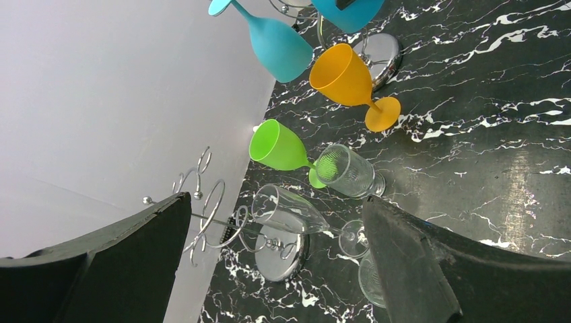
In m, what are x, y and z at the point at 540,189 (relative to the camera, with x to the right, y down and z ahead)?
(0.312, 0.030, 0.345)

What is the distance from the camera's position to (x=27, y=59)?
559 mm

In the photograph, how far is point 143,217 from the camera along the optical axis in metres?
0.108

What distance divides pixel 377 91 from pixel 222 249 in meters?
0.561

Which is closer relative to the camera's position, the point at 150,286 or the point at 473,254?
the point at 473,254

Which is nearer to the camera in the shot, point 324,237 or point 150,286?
point 150,286

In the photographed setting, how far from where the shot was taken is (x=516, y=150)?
0.376 metres

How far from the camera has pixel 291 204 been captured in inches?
15.01

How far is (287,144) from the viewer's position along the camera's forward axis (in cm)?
51.2

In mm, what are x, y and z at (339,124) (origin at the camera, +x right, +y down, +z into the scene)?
(131, -88, 643)

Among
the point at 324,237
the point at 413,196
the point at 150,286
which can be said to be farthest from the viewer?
the point at 324,237

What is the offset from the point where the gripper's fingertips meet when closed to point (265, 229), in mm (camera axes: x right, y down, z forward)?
(-30, 130, 509)

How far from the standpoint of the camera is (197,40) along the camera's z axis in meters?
0.784

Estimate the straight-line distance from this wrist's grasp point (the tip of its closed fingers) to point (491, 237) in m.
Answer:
0.350

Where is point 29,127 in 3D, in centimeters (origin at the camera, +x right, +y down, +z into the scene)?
(-48.9, -7.2, 56.0)

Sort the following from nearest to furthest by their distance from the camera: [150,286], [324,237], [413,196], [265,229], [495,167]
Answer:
[150,286] → [495,167] → [413,196] → [324,237] → [265,229]

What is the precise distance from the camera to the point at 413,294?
0.309ft

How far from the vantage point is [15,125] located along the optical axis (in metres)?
0.548

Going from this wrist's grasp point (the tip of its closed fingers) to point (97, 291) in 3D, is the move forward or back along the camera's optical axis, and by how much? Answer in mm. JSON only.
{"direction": "back", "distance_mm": 75}

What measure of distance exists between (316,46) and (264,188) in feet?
1.933

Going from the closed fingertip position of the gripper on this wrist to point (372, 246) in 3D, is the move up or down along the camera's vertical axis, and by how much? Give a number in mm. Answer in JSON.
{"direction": "down", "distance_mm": 21}

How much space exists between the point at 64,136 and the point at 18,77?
0.130 metres

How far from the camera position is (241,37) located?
87.0 centimetres

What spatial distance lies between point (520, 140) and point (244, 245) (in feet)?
1.808

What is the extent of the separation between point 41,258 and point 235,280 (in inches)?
27.12

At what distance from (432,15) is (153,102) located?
0.639 meters

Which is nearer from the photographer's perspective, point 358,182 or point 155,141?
point 358,182
